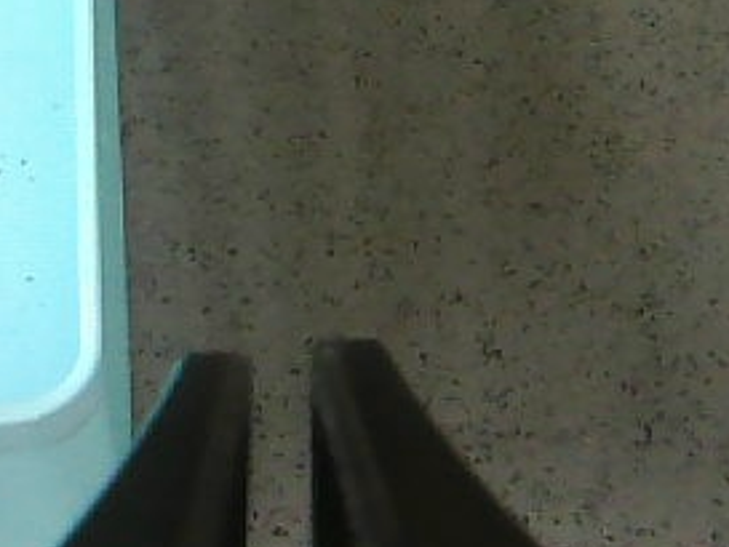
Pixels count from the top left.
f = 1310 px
Q1. Work out how far pixel 492,268 is from the camera's viewpoint. Reply in plain English.
A1. The distance between the lens and pixel 492,268 is 39.6 centimeters.

Q2. Could you tell me how far apart pixel 145,516 and pixel 492,348 really are? Reply in plain English.
A2. The distance from pixel 145,516 to pixel 492,348 is 29.9 centimeters.

Q3. How far is pixel 137,460 from me, looking through this camera? Reply in plain English.
A3. From the lens, pixel 137,460 is about 9.5 centimeters away.

Q4. Pixel 417,478 vs pixel 492,348, which is nearer the lens? Reply in plain English.
A4. Between pixel 492,348 and pixel 417,478, the nearer to the camera turns out to be pixel 417,478.

Q5. What's the depth to pixel 145,516? Reply in plain English.
A5. In camera coordinates, pixel 145,516 has a depth of 8.6 centimeters.

Q6. Is pixel 431,292 at a shallower depth than pixel 412,417?
A6. no

